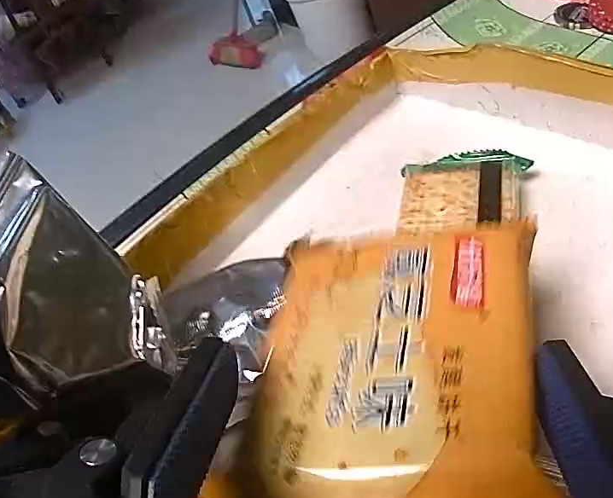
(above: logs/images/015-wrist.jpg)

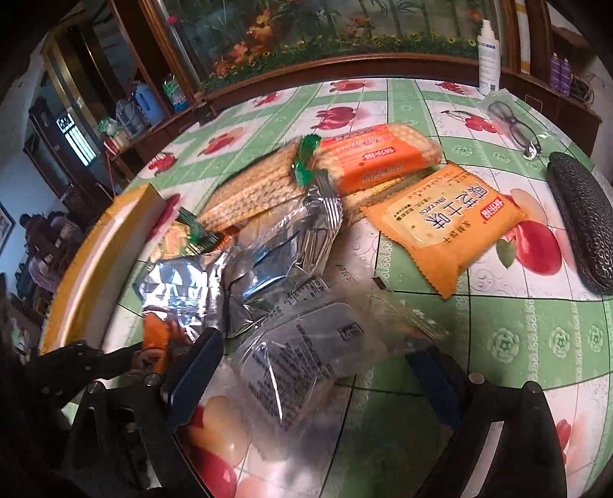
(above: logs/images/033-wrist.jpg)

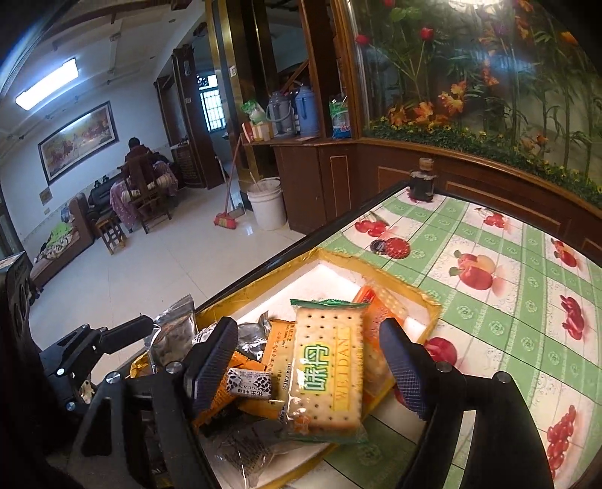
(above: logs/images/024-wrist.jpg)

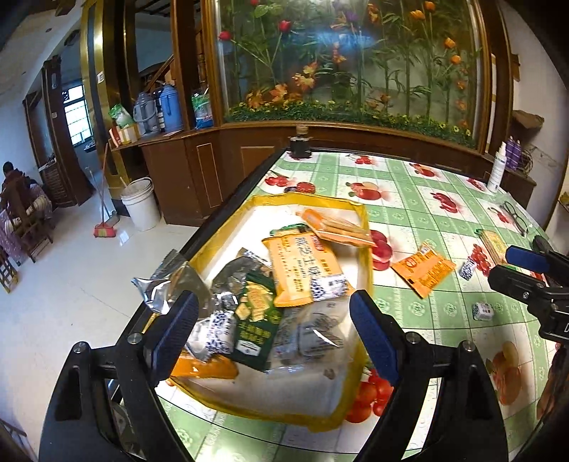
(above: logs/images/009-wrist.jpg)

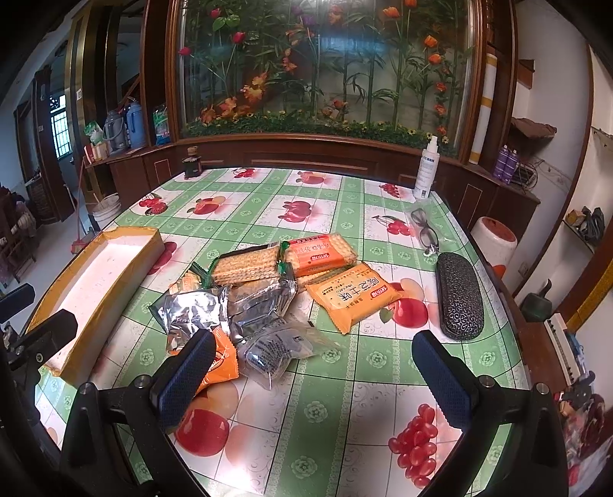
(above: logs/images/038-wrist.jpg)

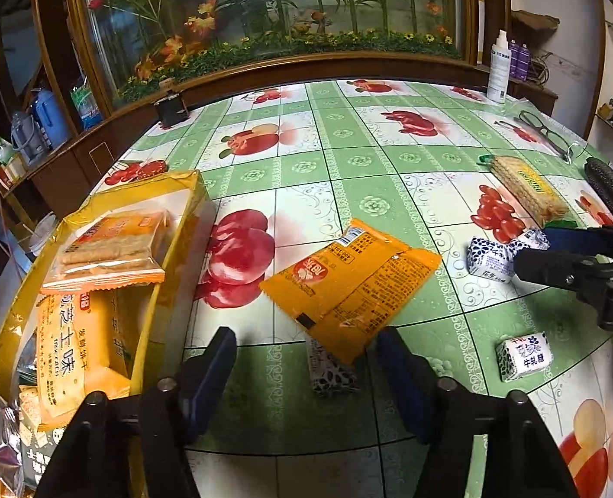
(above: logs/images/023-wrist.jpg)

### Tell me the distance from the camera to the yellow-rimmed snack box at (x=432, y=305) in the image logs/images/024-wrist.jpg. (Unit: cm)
approximately 20.0 cm

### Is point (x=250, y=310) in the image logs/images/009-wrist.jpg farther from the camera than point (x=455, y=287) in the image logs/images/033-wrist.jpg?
yes

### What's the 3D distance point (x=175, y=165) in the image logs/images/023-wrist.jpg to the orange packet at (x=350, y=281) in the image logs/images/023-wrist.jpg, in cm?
approximately 26.6 cm

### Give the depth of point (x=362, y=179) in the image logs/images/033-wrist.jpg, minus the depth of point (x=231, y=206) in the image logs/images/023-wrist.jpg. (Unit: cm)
-6.8 cm

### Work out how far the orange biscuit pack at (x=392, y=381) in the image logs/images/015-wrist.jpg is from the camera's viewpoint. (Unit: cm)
approximately 11.4 cm

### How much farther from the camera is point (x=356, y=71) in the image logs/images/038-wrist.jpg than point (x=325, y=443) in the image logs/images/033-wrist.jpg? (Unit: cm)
84.7 cm

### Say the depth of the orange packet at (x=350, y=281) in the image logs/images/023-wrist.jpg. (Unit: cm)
approximately 14.0 cm

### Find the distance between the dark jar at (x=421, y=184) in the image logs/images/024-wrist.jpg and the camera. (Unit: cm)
approximately 44.2 cm

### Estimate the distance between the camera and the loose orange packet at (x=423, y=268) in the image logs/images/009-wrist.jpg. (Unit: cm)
approximately 23.7 cm

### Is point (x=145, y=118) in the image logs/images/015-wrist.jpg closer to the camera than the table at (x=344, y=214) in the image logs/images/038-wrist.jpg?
no

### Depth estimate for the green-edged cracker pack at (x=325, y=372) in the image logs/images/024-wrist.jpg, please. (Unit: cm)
approximately 13.4 cm

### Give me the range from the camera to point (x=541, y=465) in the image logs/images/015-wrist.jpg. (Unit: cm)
approximately 9.0 cm

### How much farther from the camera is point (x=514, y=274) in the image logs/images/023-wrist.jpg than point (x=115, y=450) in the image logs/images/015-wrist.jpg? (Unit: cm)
5.8 cm

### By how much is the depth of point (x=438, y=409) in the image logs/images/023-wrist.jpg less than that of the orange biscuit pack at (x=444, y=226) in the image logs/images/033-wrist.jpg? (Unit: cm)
6.2 cm

